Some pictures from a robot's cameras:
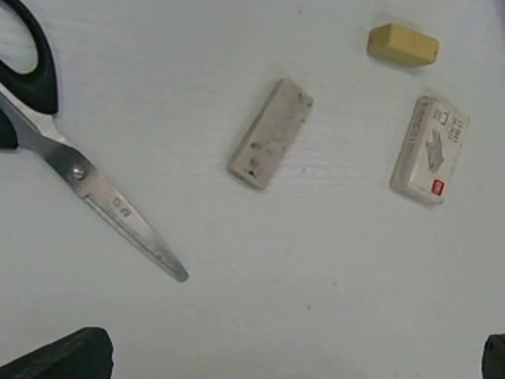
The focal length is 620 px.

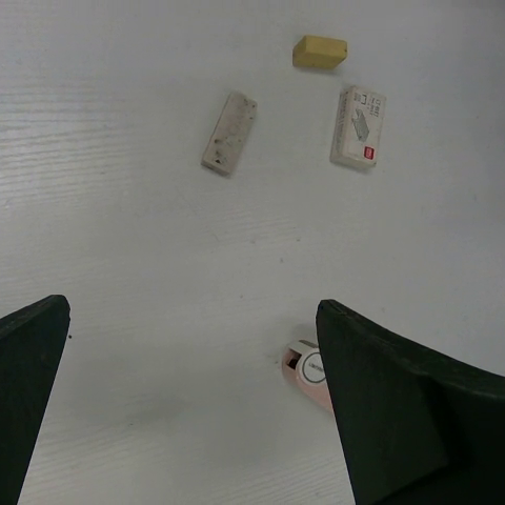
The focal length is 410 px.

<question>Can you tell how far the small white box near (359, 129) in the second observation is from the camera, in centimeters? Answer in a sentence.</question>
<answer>The small white box near (359, 129) in the second observation sits about 29.4 cm away.</answer>
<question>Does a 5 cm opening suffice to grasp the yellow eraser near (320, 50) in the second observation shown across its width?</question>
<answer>Yes.</answer>
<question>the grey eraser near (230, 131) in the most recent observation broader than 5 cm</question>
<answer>No.</answer>
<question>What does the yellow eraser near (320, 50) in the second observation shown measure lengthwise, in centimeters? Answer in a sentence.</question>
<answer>I'd put the yellow eraser near (320, 50) in the second observation shown at 3.7 cm.</answer>
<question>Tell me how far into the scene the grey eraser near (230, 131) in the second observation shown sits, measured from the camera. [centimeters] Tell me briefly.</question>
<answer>27.5 cm from the camera.</answer>
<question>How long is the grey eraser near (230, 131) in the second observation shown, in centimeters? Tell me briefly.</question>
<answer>Best guess, 5.6 cm.</answer>
